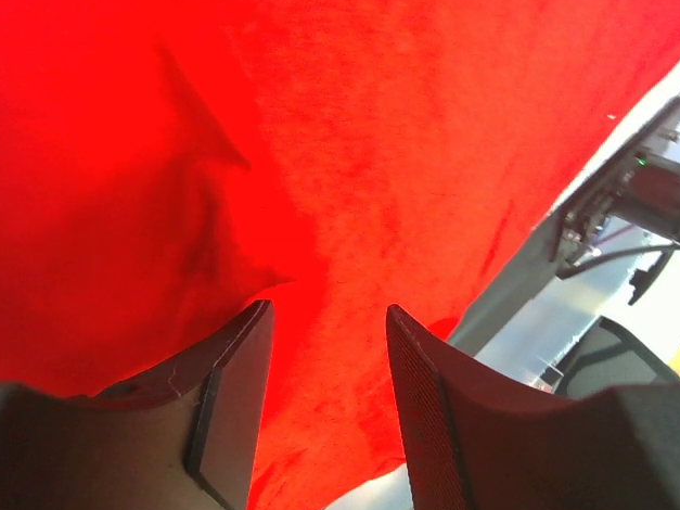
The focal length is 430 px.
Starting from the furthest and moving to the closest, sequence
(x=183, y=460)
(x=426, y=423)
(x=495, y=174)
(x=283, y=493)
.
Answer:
(x=283, y=493), (x=495, y=174), (x=426, y=423), (x=183, y=460)

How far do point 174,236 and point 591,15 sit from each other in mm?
230

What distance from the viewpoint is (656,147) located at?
0.426 meters

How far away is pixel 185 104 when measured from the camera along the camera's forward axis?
0.106 meters

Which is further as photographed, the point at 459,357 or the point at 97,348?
the point at 97,348

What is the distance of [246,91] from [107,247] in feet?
0.183

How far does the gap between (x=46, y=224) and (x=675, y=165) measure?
45.9cm

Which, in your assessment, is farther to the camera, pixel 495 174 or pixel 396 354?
pixel 495 174

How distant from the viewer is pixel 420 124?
0.171 meters

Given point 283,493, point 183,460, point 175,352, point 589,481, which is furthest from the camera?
point 283,493

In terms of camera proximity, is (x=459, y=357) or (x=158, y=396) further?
(x=459, y=357)

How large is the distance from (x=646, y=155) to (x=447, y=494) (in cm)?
42.6

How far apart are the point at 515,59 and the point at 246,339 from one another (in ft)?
0.566

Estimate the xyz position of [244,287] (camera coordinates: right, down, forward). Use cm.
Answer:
(-3.4, 1.2, 15.3)

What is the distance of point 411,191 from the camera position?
0.192 metres

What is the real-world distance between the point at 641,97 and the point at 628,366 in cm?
105.6

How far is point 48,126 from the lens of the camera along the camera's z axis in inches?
3.44

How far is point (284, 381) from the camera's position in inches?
7.97

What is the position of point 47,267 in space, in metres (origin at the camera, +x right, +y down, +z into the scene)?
(-0.072, 0.003, 0.102)

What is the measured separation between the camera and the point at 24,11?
0.076m

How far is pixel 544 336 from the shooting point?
0.592m

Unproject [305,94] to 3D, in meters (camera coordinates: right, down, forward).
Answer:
(-0.010, -0.048, 0.128)

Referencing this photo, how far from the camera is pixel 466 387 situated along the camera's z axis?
0.244ft
